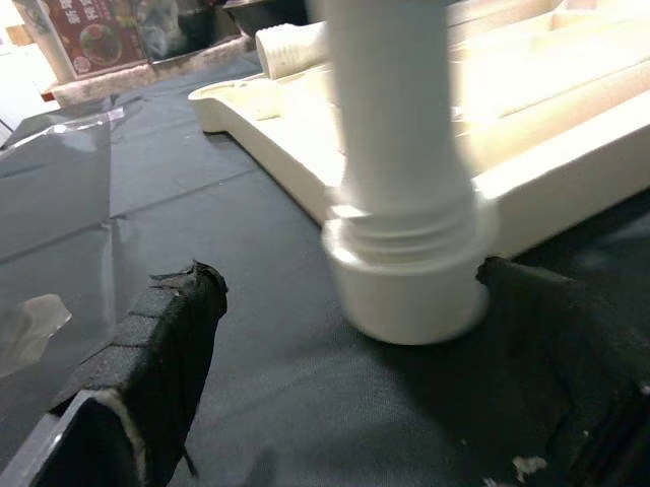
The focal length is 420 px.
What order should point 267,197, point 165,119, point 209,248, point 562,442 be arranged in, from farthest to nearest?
1. point 165,119
2. point 267,197
3. point 209,248
4. point 562,442

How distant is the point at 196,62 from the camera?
1072 millimetres

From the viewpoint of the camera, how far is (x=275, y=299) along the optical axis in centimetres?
17.9

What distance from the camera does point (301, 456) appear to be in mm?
119

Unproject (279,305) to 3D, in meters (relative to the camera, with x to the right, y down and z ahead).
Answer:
(-0.021, 0.026, 0.175)

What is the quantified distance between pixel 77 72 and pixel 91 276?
1.02 meters

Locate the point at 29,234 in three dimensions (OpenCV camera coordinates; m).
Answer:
(-0.211, -0.007, 0.292)

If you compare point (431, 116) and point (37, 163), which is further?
point (37, 163)

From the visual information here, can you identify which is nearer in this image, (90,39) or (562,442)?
(562,442)

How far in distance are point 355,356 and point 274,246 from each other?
89mm

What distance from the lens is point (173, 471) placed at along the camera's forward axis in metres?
0.07

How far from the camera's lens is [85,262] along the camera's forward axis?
9.55 inches

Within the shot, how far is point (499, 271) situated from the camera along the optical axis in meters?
0.10

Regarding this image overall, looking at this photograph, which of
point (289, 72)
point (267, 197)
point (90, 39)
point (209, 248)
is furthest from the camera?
point (90, 39)

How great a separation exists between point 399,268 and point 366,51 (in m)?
0.06

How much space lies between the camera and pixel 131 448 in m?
0.06

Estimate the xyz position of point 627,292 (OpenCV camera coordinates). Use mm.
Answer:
(103, 16, 144)

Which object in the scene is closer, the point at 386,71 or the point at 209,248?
the point at 386,71

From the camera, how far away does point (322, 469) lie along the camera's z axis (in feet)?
0.38

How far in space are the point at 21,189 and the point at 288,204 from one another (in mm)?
292

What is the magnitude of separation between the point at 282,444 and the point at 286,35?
39.1cm

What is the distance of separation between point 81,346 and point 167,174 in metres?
0.19

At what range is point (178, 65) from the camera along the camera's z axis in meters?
1.06
